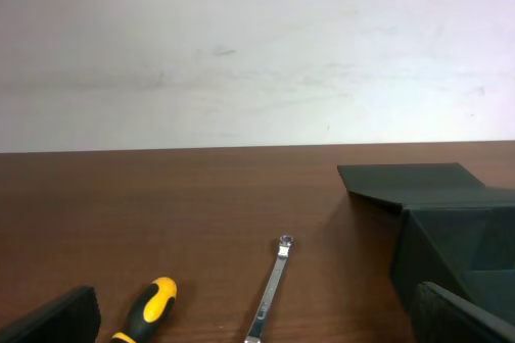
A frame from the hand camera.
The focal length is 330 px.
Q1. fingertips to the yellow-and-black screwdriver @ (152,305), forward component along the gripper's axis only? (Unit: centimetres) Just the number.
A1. 13.1

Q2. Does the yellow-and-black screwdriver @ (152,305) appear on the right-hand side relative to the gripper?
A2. no

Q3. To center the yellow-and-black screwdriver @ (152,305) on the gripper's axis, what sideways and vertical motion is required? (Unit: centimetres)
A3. left: 8.6, down: 13.9

